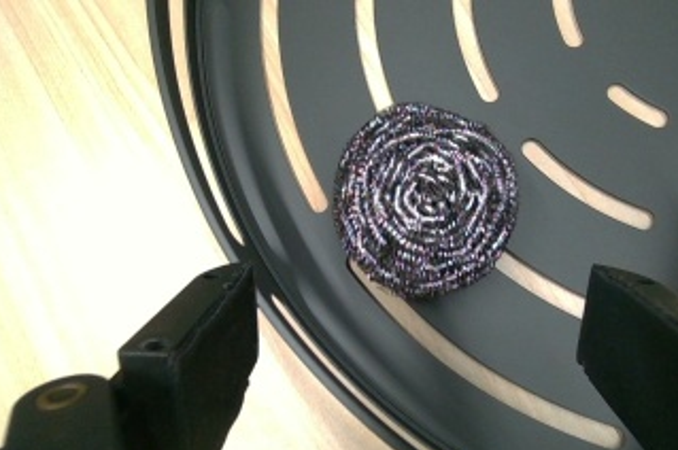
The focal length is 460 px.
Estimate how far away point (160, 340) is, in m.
0.068
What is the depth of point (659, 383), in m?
0.075
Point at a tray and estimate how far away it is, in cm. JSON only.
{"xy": [604, 96], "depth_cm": 18.1}
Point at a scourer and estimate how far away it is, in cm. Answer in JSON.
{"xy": [426, 213], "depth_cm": 14.1}
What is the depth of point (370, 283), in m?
0.177
